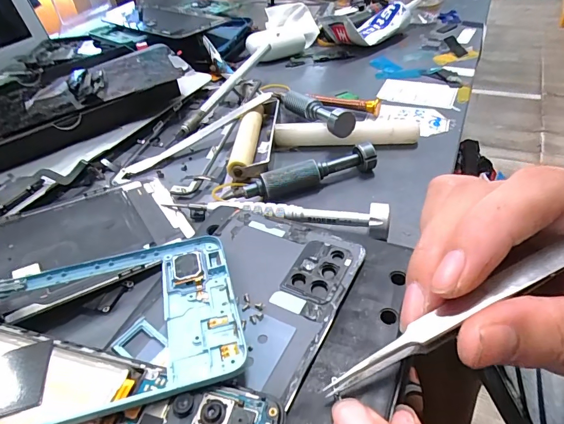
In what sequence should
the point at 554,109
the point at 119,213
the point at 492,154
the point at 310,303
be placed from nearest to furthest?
the point at 310,303 → the point at 119,213 → the point at 492,154 → the point at 554,109

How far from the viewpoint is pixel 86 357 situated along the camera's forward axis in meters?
0.137

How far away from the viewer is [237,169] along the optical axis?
0.243 m

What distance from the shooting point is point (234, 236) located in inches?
7.44

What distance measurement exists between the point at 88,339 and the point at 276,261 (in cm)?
9.2

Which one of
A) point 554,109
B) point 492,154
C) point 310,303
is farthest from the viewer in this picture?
point 554,109

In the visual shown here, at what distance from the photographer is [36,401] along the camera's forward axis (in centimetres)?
12.6

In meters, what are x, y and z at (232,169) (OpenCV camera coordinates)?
(-0.031, -0.027, 0.243)

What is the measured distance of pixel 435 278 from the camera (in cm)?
12.9

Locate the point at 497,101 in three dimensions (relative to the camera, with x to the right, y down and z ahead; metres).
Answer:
(0.934, -0.478, 1.657)

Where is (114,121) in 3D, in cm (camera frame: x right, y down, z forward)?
(-12.8, -6.9, 29.3)

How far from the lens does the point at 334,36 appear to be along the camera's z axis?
0.400 m

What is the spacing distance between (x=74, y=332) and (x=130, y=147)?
155mm

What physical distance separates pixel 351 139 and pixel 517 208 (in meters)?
0.148

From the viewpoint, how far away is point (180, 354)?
5.37 inches

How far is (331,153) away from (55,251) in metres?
0.177

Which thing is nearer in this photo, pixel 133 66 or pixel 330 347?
pixel 330 347

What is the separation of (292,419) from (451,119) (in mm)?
239

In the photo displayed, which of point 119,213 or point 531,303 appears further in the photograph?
point 119,213

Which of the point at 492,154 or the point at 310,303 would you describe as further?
the point at 492,154

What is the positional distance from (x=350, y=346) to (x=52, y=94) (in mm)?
293

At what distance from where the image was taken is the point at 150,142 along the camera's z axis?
0.964 ft

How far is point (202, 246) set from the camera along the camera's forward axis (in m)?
0.181
